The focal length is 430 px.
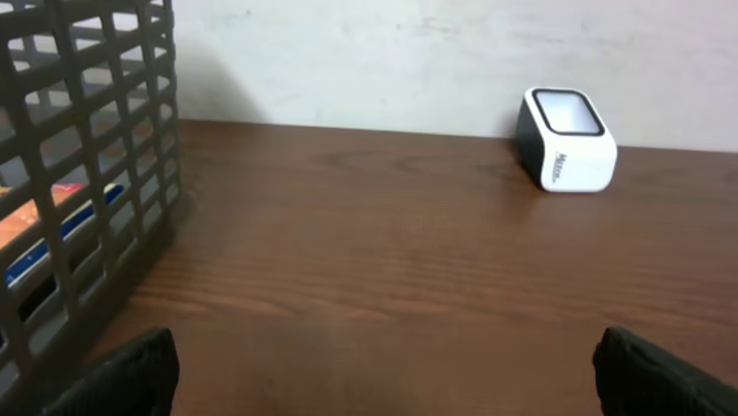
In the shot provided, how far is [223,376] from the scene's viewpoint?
0.275 meters

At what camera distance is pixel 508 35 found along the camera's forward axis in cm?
54.5

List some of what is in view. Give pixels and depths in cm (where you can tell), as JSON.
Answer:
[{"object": "scanner", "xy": [568, 139], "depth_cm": 46.7}, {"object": "basket wall", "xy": [60, 159]}]

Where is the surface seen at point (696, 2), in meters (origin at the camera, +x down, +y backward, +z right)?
(-0.259, -0.521, 0.412)

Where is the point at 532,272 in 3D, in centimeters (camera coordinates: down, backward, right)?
(5.6, -37.3, 14.2)

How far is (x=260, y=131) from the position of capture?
589mm

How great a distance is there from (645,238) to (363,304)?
30.2 centimetres

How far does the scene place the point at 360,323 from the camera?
0.316m

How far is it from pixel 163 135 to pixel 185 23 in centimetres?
28.6

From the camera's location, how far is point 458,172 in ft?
1.708

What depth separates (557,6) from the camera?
525 mm

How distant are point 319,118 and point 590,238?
0.379 m

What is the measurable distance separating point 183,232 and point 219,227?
0.102 feet

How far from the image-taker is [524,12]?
531 millimetres

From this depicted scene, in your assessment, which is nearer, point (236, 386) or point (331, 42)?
point (236, 386)

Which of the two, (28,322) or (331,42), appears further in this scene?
(331,42)

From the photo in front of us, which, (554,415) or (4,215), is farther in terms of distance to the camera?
(554,415)

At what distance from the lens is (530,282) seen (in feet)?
1.190
